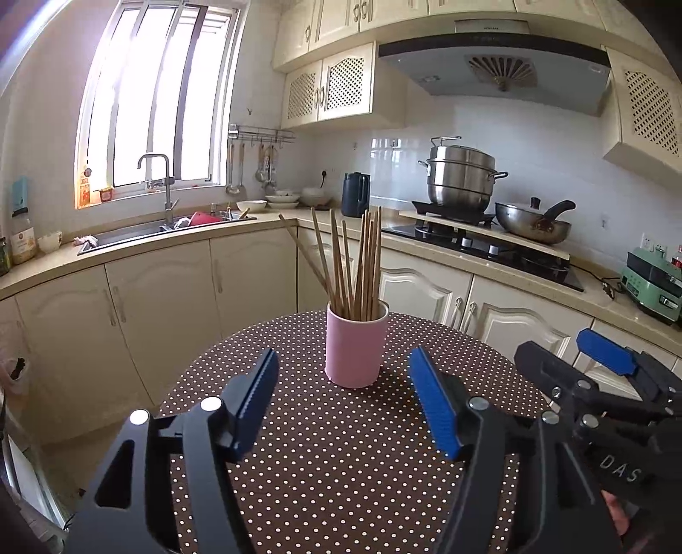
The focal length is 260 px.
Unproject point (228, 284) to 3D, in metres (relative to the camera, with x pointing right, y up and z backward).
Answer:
(-0.485, 0.000, -1.033)

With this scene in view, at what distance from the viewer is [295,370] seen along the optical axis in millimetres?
384

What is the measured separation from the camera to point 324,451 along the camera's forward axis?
0.255 m

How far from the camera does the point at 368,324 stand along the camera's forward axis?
12.62 inches

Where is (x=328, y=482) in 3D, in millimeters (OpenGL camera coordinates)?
(-15, -206, -216)

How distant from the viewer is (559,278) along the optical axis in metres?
0.704

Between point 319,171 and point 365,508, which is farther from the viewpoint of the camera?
point 319,171

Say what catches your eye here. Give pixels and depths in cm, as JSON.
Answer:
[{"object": "pink cup", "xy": [356, 345], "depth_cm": 33.0}, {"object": "dotted worktop", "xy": [341, 460], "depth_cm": 24.4}]

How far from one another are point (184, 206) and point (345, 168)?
3.544 feet

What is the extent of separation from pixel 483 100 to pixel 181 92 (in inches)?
67.33

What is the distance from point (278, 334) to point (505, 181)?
1225 millimetres

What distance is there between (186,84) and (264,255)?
124.8 cm

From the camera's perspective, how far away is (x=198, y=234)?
872 millimetres

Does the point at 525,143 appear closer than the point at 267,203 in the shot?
Yes

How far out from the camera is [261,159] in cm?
153.3

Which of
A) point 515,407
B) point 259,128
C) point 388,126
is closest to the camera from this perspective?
point 515,407

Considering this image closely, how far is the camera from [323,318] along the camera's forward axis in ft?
1.759

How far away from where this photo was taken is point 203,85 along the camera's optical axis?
1.115 meters
